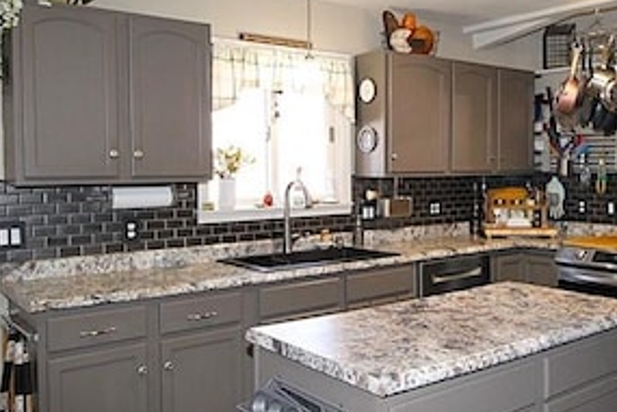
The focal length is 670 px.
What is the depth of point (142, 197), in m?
3.471
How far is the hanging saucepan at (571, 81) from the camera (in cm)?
340.0
